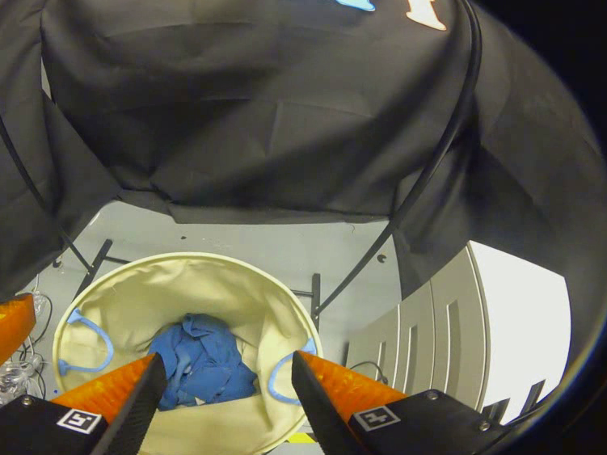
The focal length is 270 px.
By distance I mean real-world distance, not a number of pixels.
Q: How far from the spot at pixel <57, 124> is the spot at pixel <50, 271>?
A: 24.5 inches
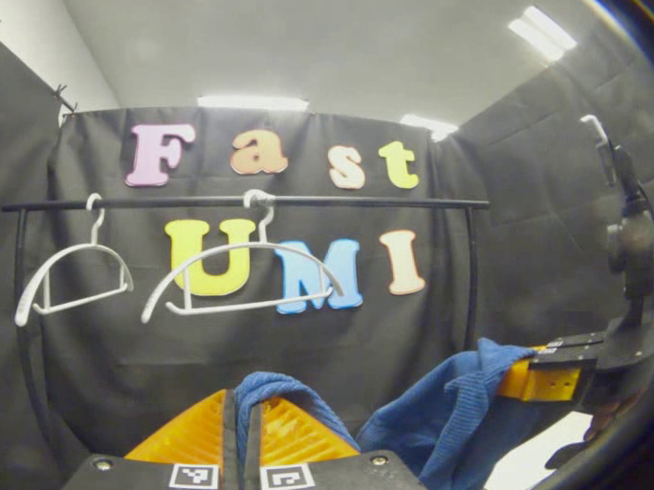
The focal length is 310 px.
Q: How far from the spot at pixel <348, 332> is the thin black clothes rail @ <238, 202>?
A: 30.7 inches
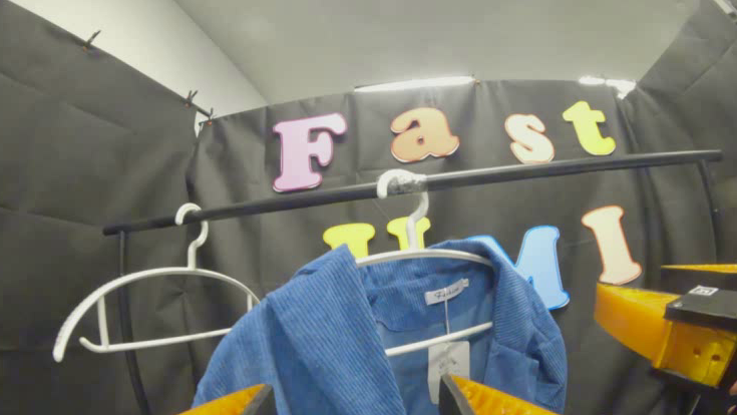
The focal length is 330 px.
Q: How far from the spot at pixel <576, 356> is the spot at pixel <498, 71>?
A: 101.7 inches
